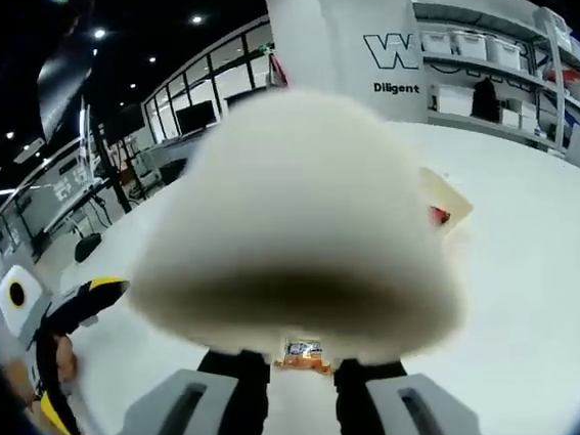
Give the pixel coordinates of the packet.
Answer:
[303,353]

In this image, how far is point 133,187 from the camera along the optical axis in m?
3.19

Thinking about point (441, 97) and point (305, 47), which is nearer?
point (441, 97)

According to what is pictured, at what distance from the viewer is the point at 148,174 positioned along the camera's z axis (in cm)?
335.6

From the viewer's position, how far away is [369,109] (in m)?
2.15

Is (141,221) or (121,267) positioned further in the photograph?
(141,221)

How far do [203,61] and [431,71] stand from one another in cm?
388.8

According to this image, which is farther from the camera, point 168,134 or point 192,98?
point 168,134

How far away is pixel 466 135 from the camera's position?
1.802 ft

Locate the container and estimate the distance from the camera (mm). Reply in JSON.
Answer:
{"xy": [440, 200], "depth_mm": 220}

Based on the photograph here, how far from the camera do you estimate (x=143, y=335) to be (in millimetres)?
160

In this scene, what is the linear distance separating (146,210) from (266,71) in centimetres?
327.1

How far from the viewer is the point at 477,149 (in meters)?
0.42

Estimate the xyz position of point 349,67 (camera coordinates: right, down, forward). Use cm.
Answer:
(65.6, -174.1, 196.8)

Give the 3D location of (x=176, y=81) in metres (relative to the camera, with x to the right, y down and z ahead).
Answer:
(-2.597, -3.107, 3.668)

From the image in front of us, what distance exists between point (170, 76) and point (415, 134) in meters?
5.28

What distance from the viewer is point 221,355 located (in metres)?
0.07

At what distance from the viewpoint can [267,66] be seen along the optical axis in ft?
9.00

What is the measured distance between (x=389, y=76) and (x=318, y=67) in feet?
2.57
